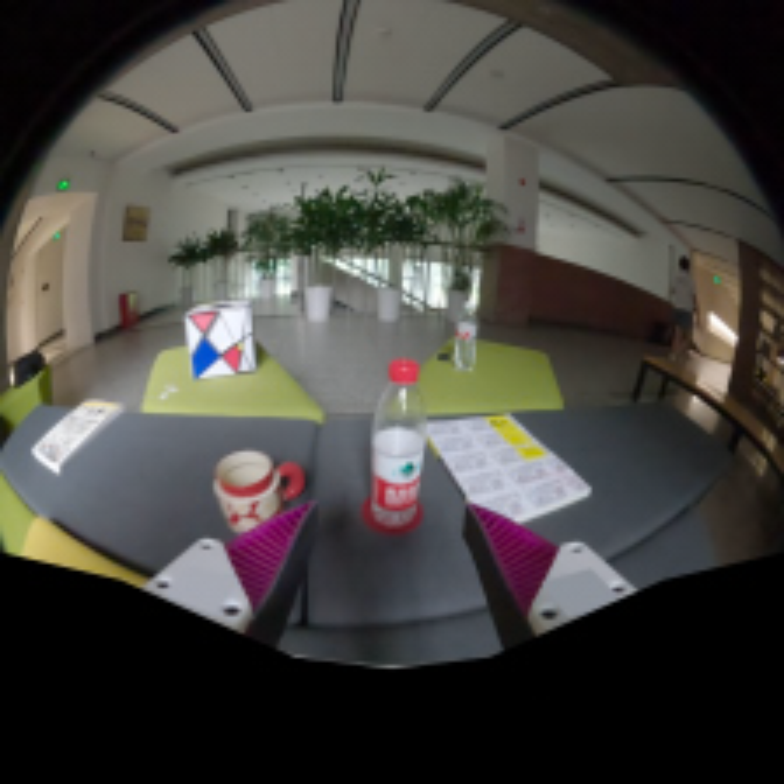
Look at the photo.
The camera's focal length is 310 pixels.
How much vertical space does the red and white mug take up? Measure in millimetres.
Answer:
I'd say 93 mm.
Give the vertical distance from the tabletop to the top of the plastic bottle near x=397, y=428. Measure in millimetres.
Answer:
It reaches 225 mm.
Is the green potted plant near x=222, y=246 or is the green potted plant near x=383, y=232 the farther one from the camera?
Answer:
It's the green potted plant near x=222, y=246.
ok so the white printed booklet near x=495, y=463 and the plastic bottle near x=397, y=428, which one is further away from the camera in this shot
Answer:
That's the white printed booklet.
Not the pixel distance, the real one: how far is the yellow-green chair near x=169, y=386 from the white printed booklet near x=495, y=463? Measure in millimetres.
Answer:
~919 mm
